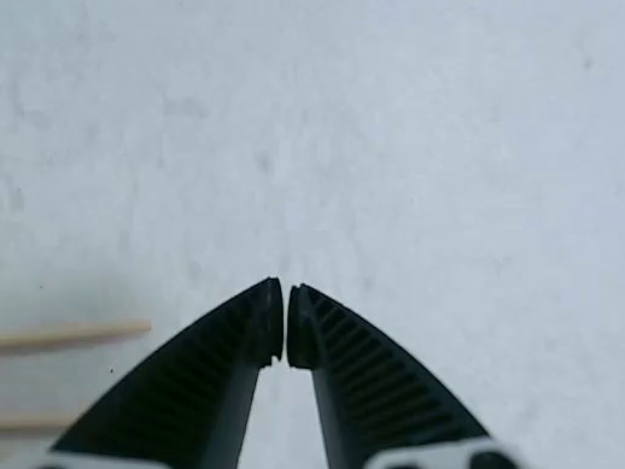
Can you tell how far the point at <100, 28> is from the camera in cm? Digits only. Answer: 26.3
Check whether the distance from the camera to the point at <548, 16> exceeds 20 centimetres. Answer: Yes.
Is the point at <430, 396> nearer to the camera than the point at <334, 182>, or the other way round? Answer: point at <430, 396>
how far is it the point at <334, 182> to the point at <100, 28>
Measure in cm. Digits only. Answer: 13.5
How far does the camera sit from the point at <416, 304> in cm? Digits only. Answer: 23.5
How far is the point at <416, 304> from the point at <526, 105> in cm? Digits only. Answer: 12.7
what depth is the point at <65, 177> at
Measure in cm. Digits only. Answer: 23.4
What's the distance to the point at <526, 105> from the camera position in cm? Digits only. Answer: 28.1
